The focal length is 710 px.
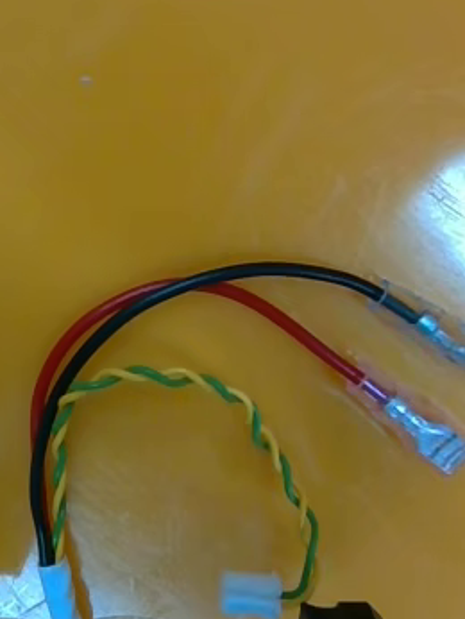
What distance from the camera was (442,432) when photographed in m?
0.110

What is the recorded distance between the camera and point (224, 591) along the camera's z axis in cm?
11.7

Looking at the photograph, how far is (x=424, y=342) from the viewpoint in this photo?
106mm

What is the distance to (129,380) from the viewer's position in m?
0.103

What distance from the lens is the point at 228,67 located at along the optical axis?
0.297 ft

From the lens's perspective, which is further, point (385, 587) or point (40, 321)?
point (385, 587)

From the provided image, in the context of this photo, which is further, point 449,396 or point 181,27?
point 449,396

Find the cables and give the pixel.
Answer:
(63, 610)

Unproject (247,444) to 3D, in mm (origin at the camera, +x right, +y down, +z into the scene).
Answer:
(2, 20, 108)

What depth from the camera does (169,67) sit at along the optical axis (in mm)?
89

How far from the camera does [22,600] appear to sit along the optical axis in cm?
11.3

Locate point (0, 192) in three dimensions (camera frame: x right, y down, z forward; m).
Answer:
(-0.031, -0.016, 0.092)

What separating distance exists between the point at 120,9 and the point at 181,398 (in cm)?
5.4

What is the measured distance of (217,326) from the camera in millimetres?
102

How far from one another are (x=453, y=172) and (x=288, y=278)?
0.026 m

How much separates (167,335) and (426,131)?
45 millimetres
